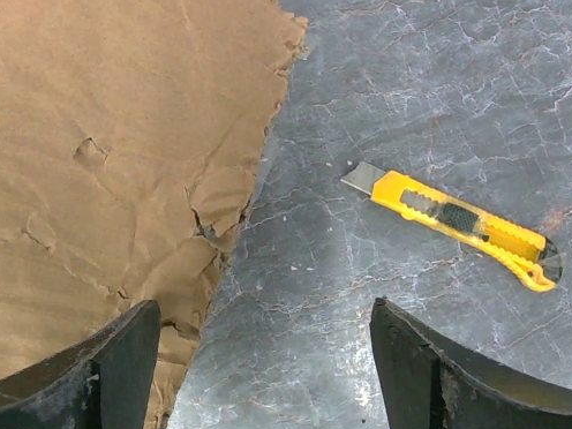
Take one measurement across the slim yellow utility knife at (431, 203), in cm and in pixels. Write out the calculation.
Physical span ≈ 14.3 cm
Opposite edges: (359, 163), (561, 276)
Span in the image = √((561 − 359)² + (276 − 163)²) = 231 px
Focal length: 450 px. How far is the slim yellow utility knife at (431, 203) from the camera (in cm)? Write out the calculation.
Depth = focal length × physical span / span in the image = 450 × 14.3 / 231 = 27.9 cm
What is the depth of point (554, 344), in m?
0.288
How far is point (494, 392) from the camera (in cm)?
7.6
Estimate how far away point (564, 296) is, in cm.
28.7
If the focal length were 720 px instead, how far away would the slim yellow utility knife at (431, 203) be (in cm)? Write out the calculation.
Depth = focal length × physical span / span in the image = 720 × 14.3 / 231 = 44.6 cm
